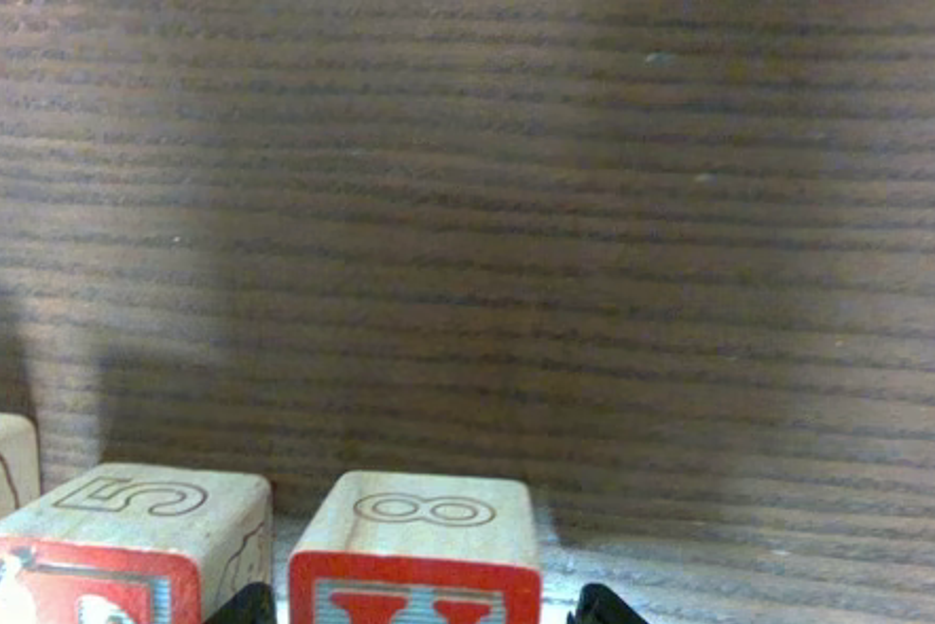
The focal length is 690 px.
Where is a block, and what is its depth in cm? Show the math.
Pixel: (415, 570)
Edge pixels: (291, 616), (538, 614)
Span in the image = √((538 - 291)² + (616 - 614)²) = 247 px
True span ≈ 2.9 cm
Depth = focal length × true span / span in the image = 690 × 2.9 / 247 = 8.1 cm
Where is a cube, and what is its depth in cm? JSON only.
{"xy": [108, 567], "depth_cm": 8.4}
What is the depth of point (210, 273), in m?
0.106
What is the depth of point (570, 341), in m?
0.103
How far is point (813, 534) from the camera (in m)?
0.105
